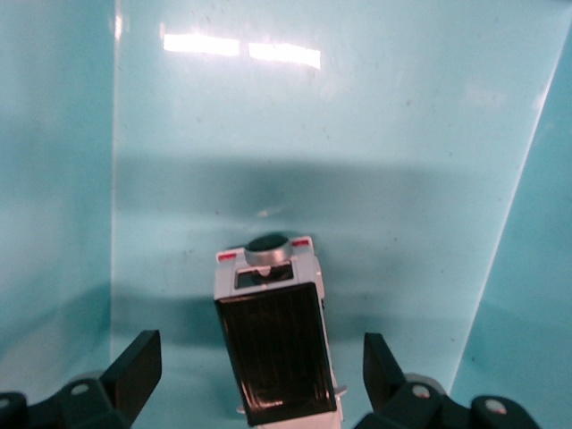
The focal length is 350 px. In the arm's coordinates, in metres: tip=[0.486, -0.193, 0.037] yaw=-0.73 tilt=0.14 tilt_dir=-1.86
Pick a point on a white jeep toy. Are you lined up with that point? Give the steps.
White jeep toy: pixel (274, 336)
Where the gripper would land: (265, 341)
Gap right in the image: about 0.004 m
Gap up in the image: about 0.010 m
Image right, in the arm's axes = (cos(yaw), sin(yaw)) = (cos(-0.73), sin(-0.73)) = (0.745, -0.667)
Image up, in the arm's axes = (-sin(yaw), cos(yaw)) = (0.667, 0.745)
Move = gap right * image right + gap up * image up = 0.004 * (0.745, -0.667) + 0.010 * (0.667, 0.745) = (0.010, 0.005) m
Target = tip + move = (0.486, -0.193) + (0.010, 0.005) = (0.496, -0.188) m
Distance to move = sqrt(0.010^2 + 0.005^2) = 0.011 m
Lined up (within 0.02 m)? 0.011 < 0.02, so yes
